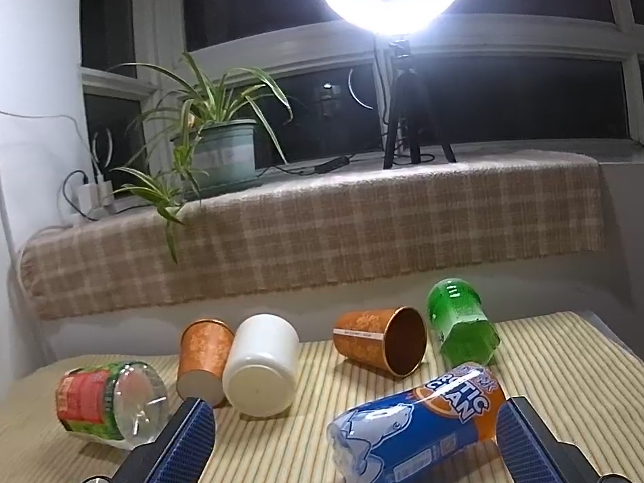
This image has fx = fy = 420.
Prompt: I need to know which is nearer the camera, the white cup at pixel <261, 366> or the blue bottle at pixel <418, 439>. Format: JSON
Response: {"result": "blue bottle"}

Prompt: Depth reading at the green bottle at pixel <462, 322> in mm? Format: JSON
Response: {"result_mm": 407}

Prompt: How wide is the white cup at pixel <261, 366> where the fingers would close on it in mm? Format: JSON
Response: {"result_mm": 64}

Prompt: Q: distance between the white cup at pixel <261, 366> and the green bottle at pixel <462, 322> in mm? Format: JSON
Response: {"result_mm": 201}

